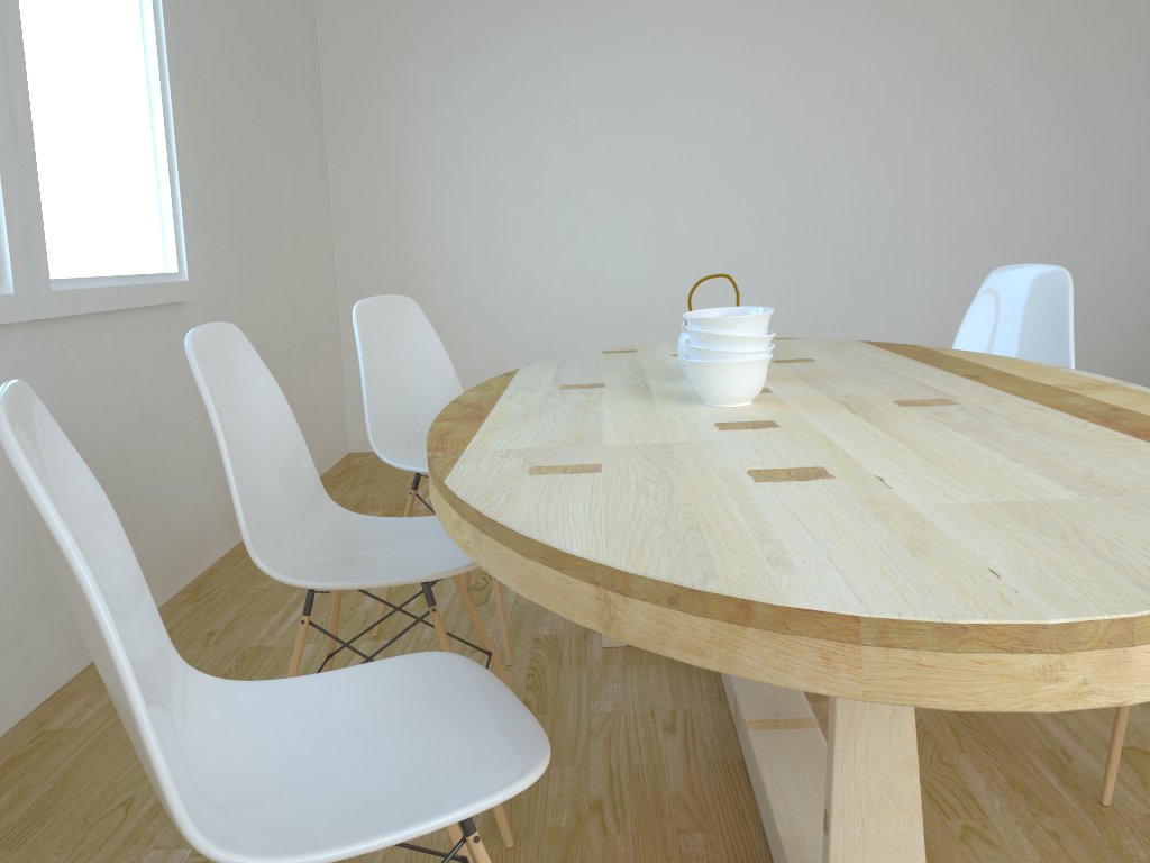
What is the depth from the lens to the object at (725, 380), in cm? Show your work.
Edge pixels: (681, 363), (770, 360)
Physical span parallel to the image plane ≈ 15.2 cm
Span in the image = √((770 − 681)² + (363 − 360)²) = 89 px
Focal length ≈ 990 px
Depth = focal length × physical span / span in the image = 990 × 15.2 / 89 = 169.1 cm
